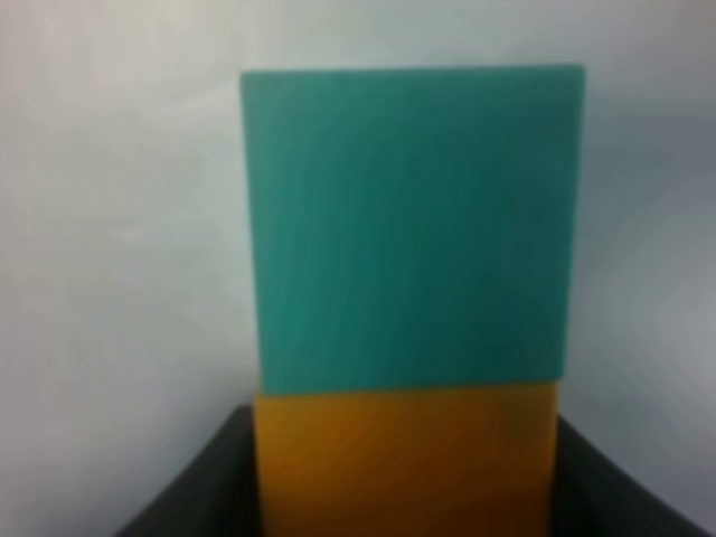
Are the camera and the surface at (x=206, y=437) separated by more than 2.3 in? yes
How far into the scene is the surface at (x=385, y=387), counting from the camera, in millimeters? Close to 98 mm.
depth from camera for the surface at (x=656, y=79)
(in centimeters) I'd say 12.2 cm.
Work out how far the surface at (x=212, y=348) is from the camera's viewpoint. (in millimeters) About 125 mm from the camera.
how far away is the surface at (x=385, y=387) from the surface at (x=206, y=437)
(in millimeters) That's roughly 29 mm.
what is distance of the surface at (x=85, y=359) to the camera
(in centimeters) 12.3 cm, roughly.
